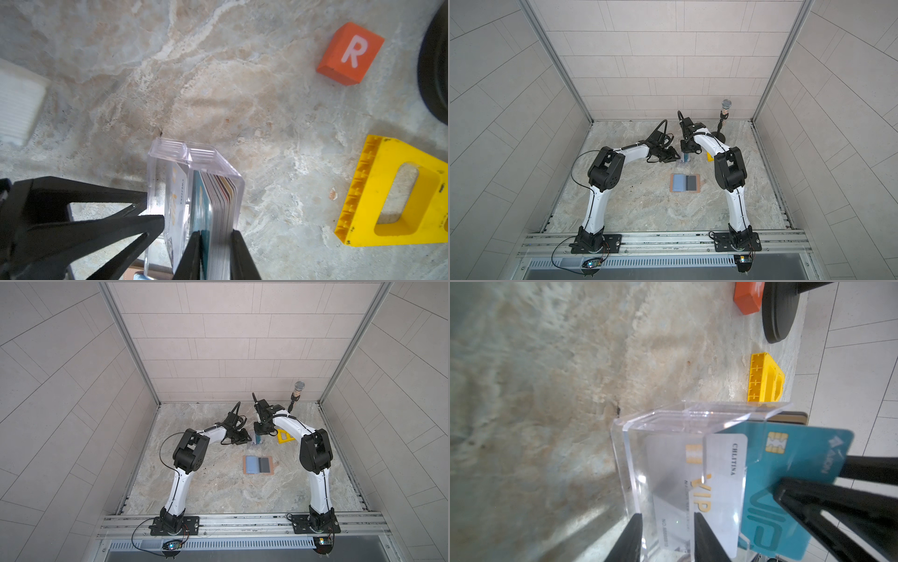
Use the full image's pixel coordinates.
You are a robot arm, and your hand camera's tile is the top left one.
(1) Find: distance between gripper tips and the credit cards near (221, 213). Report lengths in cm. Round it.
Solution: 2 cm
